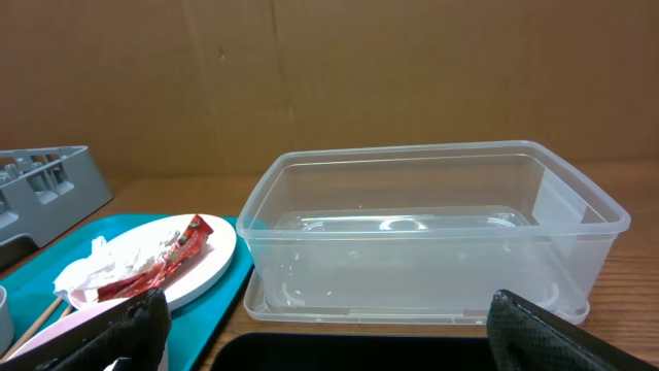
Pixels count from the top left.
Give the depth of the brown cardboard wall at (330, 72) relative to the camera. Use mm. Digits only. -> 558
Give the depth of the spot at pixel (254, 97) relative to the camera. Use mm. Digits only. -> 595
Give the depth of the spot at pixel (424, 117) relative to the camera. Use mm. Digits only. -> 574
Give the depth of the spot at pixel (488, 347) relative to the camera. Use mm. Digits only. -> 241
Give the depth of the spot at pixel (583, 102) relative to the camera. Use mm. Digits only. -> 531
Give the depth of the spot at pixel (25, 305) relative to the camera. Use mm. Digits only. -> 378
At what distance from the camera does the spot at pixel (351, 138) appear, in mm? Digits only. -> 608
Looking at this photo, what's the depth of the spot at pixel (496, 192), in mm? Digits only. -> 426
